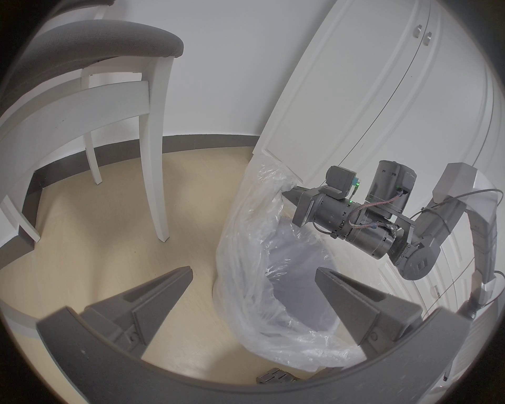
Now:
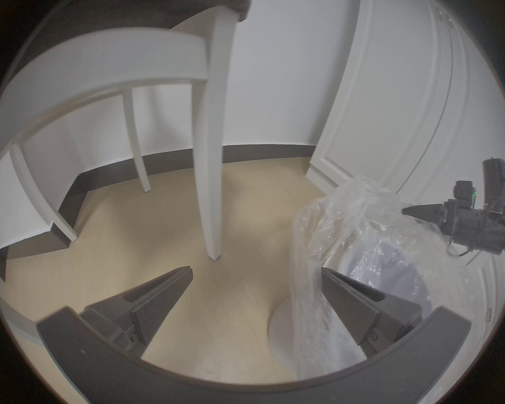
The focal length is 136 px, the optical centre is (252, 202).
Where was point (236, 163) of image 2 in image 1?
[184, 152]
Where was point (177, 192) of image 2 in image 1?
[127, 182]
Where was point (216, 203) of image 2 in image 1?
[159, 193]
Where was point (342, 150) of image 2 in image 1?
[280, 144]
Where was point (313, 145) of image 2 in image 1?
[258, 136]
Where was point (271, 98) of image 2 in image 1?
[220, 91]
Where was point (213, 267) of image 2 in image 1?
[163, 248]
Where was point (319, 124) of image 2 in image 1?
[266, 116]
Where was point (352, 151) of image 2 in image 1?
[288, 145]
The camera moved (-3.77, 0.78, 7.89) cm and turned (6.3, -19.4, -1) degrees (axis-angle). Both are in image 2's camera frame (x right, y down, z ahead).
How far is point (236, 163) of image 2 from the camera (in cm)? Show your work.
Same point in image 1: (184, 152)
Lens distortion: too large to triangulate
Depth by eye ≈ 67.6 cm
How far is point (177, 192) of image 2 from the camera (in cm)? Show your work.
Same point in image 1: (127, 182)
Lens distortion: too large to triangulate
Depth by eye ≈ 46.4 cm
